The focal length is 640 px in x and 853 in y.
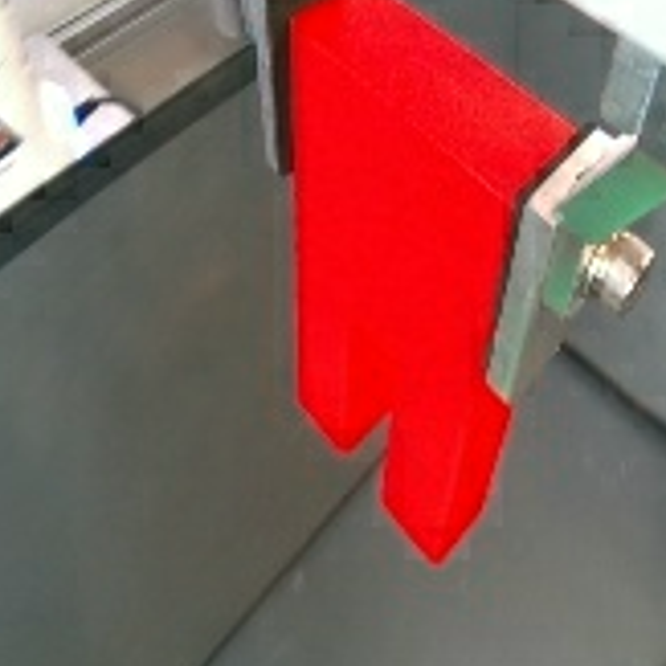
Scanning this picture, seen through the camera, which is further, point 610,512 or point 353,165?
point 610,512

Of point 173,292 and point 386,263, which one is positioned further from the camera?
point 173,292

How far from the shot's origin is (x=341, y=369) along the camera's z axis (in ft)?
0.603

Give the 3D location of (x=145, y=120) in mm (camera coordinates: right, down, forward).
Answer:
(-110, -94, 385)

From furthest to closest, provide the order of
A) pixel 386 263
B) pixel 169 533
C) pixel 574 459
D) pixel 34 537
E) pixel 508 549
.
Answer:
pixel 574 459, pixel 508 549, pixel 169 533, pixel 34 537, pixel 386 263

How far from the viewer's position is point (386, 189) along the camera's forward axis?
13.8 centimetres

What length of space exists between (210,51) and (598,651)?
85.8cm

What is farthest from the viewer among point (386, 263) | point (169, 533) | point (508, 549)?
point (508, 549)

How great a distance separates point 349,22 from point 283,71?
1.7 cm

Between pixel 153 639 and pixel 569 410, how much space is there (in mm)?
318

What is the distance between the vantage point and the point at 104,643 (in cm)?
36.0

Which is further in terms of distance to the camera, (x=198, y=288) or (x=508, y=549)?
(x=508, y=549)

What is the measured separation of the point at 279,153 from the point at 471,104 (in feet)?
0.173

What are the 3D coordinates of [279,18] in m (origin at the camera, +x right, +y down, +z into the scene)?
(-0.012, -0.052, 0.143)

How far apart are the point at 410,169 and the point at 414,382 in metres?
0.045

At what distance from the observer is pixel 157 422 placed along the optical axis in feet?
1.236

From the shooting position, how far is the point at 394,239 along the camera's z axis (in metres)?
0.142

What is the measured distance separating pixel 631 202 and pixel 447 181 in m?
0.036

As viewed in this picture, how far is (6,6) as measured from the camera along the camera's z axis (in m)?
0.462

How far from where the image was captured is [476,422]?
15.1cm

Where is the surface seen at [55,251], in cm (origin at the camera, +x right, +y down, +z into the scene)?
(-14.9, -3.3, 35.1)

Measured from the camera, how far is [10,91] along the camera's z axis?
18.50 inches

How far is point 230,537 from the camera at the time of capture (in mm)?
399
